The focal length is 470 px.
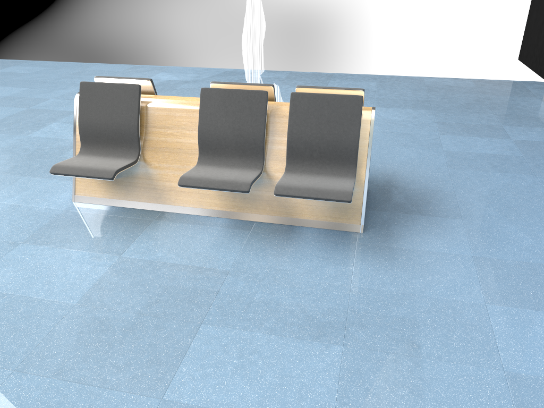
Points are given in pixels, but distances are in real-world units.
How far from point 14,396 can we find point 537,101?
268 inches

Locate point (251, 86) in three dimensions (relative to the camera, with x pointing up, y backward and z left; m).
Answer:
(0.86, -3.46, 0.15)

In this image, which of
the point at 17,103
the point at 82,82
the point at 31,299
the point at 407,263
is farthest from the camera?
the point at 17,103

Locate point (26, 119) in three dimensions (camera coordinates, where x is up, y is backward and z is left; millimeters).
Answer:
(1025, -5733, 2990)

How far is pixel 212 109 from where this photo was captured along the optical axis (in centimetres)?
335

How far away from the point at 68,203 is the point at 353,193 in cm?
224

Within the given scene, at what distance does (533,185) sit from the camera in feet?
13.1

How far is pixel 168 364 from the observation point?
7.28 feet

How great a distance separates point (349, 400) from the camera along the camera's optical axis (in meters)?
2.03

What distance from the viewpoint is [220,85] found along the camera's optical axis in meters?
3.51

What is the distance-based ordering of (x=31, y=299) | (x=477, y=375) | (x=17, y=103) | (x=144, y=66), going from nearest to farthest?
(x=477, y=375)
(x=31, y=299)
(x=17, y=103)
(x=144, y=66)

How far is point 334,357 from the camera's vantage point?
225cm

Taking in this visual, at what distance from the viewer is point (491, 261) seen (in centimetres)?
297

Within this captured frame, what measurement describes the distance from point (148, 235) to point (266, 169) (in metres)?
0.95

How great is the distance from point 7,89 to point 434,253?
681 centimetres

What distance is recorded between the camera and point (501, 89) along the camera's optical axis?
6997 millimetres

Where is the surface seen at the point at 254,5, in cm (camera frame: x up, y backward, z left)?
(173, -410, 16)

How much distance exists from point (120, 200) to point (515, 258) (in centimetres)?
282

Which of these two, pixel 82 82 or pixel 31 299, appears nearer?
pixel 31 299

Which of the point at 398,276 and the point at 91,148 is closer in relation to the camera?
the point at 398,276

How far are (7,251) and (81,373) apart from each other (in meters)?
1.36

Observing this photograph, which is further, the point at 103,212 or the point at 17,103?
the point at 17,103

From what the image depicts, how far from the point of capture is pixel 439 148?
15.7 feet
